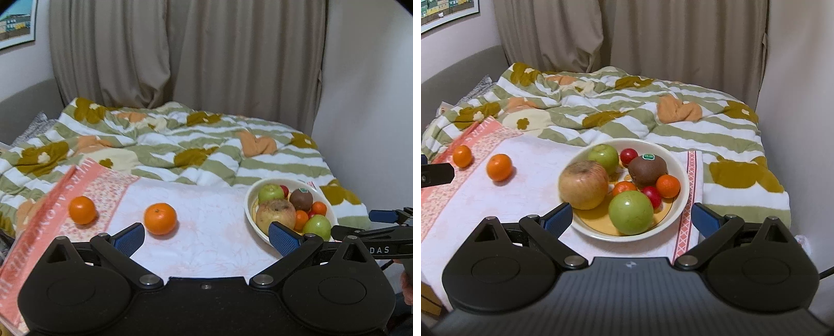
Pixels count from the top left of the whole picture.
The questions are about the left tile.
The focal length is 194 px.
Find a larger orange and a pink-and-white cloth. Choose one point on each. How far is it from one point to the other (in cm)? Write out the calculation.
Larger orange: at (160, 218), depth ≈ 30.8 cm
Pink-and-white cloth: at (207, 248), depth ≈ 31.2 cm
Difference across the image ≈ 9.2 cm
Depth difference = 31.2 − 30.8 = 0.4 cm
Total distance = √(difference across the image² + depth difference²) = √(9.2² + 0.4²) = 9.2 cm
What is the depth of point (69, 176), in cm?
40.4
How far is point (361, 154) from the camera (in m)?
0.755
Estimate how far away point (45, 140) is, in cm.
80.6
